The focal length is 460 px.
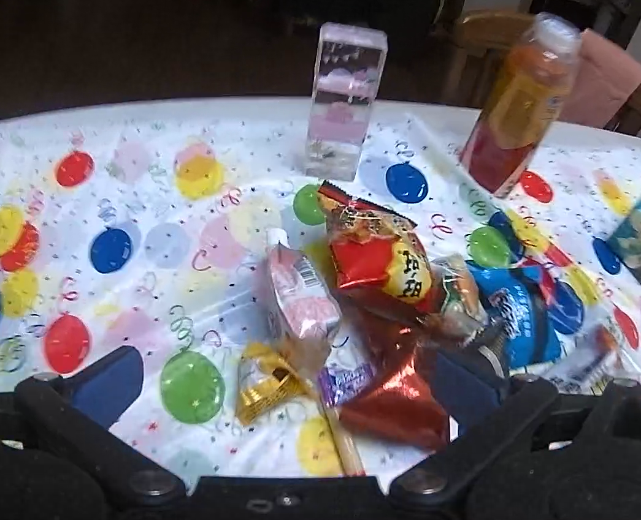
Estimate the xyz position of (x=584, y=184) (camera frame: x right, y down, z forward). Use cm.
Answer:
(31.9, -8.7, 47.9)

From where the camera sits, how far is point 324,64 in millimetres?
320

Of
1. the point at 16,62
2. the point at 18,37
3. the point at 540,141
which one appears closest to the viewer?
the point at 540,141

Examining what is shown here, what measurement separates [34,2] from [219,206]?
263.9cm

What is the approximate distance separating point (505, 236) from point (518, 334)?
0.367 feet

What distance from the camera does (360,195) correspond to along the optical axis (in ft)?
1.38

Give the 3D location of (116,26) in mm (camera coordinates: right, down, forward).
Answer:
(-953, -1107, 1807)

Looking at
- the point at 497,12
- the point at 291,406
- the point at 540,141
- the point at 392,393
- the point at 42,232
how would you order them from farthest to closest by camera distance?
1. the point at 497,12
2. the point at 540,141
3. the point at 42,232
4. the point at 291,406
5. the point at 392,393

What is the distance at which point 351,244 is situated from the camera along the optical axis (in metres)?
0.32

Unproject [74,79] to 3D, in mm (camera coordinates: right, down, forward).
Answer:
(-992, -731, 1559)

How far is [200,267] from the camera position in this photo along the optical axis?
35.4 centimetres

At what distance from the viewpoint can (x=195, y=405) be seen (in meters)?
0.29

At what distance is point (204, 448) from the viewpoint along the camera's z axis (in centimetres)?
27.8

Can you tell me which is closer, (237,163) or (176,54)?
(237,163)

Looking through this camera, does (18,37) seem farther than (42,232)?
Yes

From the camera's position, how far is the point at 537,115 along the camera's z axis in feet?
1.16

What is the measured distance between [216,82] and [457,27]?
1.16 metres

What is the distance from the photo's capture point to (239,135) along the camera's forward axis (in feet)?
1.45

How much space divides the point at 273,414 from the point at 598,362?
0.800 feet

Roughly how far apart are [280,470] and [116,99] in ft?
5.30

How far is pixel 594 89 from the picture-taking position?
708 mm

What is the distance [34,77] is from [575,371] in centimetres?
206.1

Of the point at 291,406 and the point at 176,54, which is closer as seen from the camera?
the point at 291,406
